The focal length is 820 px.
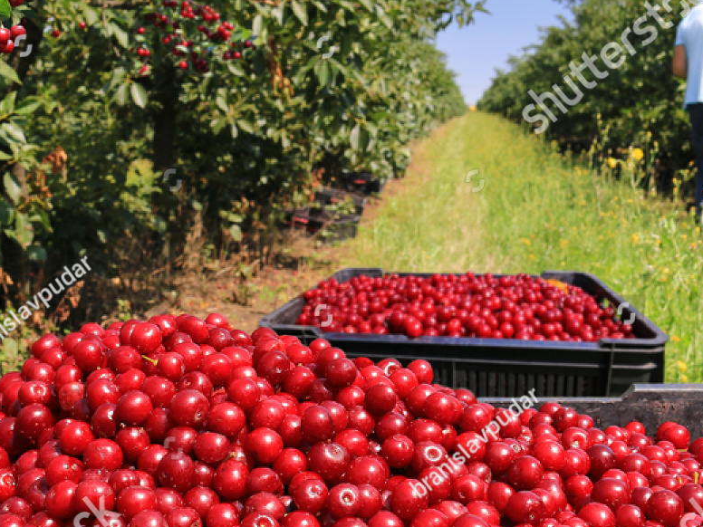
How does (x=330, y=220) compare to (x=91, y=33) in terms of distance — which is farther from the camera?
(x=330, y=220)

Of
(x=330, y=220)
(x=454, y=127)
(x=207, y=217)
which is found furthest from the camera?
(x=454, y=127)

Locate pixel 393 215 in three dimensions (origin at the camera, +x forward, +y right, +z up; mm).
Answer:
(11734, 583, 646)

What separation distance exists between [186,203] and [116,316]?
2225mm

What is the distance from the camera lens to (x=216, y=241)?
27.4ft

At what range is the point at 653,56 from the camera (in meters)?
13.3

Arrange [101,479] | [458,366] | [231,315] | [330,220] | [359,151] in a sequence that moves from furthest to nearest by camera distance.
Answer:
1. [330,220]
2. [231,315]
3. [359,151]
4. [458,366]
5. [101,479]

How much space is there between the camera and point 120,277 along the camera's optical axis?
22.1ft

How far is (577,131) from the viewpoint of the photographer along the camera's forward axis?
2151 cm

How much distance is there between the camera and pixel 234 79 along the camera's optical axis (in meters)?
6.76

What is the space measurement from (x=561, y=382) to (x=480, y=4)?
17.3ft

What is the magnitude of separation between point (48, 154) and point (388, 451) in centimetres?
409

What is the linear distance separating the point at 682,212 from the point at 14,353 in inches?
272

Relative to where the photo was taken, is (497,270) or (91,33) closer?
(91,33)

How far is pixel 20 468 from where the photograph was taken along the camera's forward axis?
163 cm

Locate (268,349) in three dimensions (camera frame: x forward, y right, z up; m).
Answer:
(1.89, -0.19, -0.20)

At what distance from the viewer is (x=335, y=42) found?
439cm

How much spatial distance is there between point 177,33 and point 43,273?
2.00 meters

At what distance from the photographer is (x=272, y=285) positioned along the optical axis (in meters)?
7.77

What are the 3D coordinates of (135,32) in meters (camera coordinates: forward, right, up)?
(5.05, -1.30, 1.37)

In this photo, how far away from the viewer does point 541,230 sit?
909 cm

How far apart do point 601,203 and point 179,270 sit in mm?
4831

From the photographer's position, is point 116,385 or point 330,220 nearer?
point 116,385
